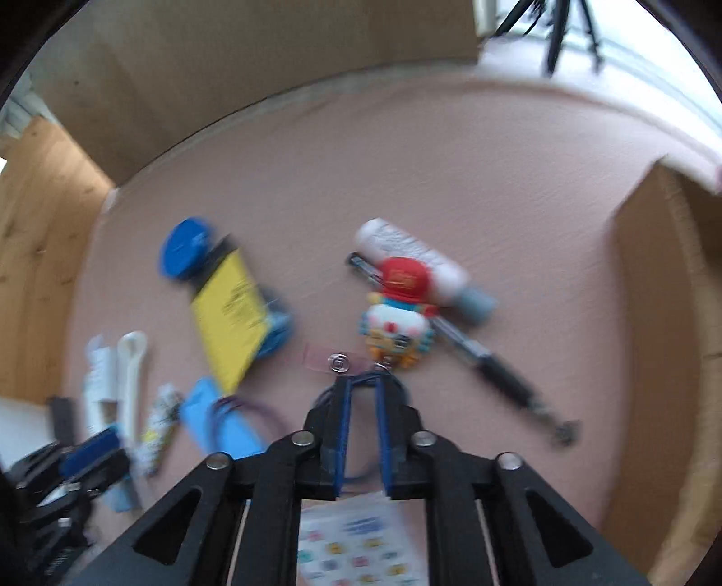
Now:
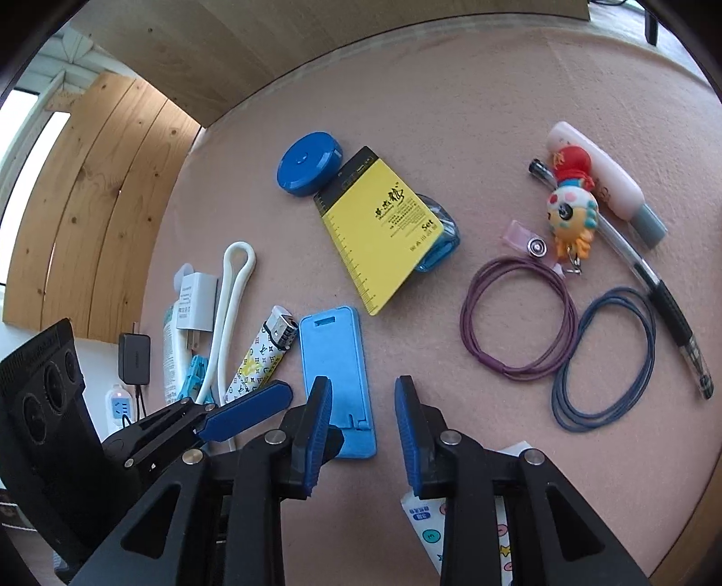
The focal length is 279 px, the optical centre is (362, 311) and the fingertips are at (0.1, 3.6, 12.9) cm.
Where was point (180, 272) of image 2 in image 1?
[94, 343]
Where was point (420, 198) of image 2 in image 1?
[261, 291]
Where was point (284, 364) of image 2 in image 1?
[177, 434]
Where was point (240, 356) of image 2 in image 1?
[145, 426]
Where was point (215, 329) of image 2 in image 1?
[121, 404]
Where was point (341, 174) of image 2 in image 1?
[207, 263]
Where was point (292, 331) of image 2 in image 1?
[180, 405]
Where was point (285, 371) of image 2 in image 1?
[180, 437]
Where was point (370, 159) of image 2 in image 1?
[226, 252]
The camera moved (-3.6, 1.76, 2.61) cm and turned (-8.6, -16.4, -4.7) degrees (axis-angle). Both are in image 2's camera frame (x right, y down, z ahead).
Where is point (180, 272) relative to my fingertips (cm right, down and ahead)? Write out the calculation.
In image 1: (94, 343)
Lens distortion: too large to triangulate
Estimated depth ≈ 22.8 cm
Right of the camera ≈ -17.7 cm
Down from the camera ≈ -3.8 cm
Offset = (right, down, depth) - fingertips = (-17.7, -3.8, 22.8) - (0.1, 3.6, 12.9) = (-17.8, -7.4, 9.9) cm
If I closed now, would that point be between the fingertips? no
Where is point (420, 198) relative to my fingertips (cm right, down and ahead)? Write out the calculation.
In image 1: (261, 291)
Lens distortion: too large to triangulate
Estimated depth ≈ 11.3 cm
Right of the camera ≈ 2.5 cm
Down from the camera ≈ -5.0 cm
Offset = (right, down, depth) - fingertips = (2.5, -5.0, 11.3) - (0.1, 3.6, 12.9) = (2.4, -8.6, -1.6) cm
If I closed now, would that point be between the fingertips? no
